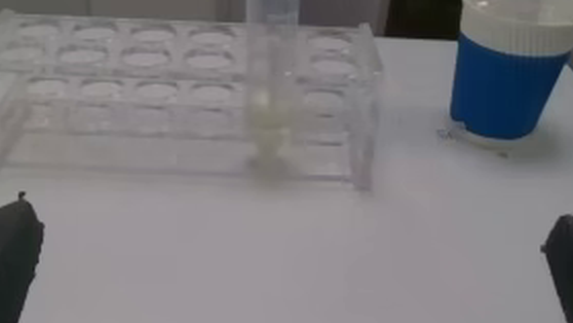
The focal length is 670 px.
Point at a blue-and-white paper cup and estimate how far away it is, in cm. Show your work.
Pixel: (514, 48)
Edges: (458, 56), (562, 67)
Apparent size = √((562 − 458)² + (67 − 56)²) = 105 px
Physical size ≈ 6.4 cm
Depth = focal length × physical size / apparent size = 670 × 6.4 / 105 = 40.8 cm
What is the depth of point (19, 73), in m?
0.385
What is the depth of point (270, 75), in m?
0.381
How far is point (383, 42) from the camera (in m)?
0.587
